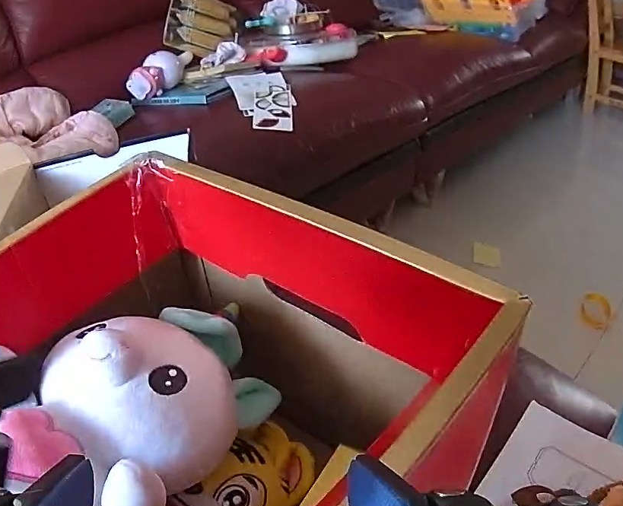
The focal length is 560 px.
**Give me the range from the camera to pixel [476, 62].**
approx. 1669 mm

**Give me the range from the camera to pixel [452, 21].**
approx. 1889 mm

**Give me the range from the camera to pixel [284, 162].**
approx. 1137 mm

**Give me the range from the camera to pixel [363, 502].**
approx. 114 mm

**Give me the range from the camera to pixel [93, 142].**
approx. 1066 mm

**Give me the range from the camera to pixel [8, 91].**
approx. 1234 mm

